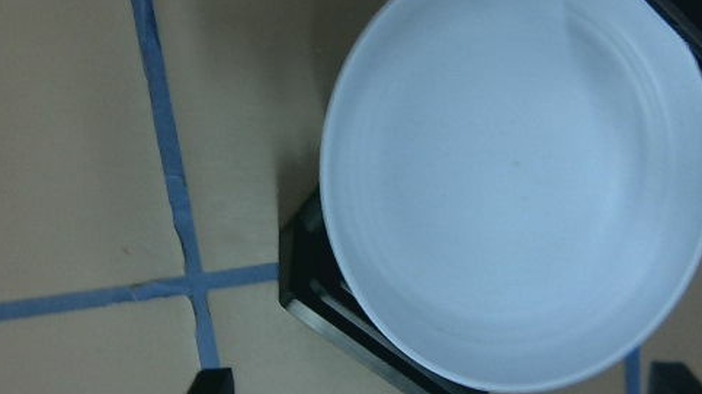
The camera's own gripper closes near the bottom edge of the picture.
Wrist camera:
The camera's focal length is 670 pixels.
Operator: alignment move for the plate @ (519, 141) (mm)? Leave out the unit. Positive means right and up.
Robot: [54, 37]
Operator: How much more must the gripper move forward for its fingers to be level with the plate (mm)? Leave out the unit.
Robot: 181
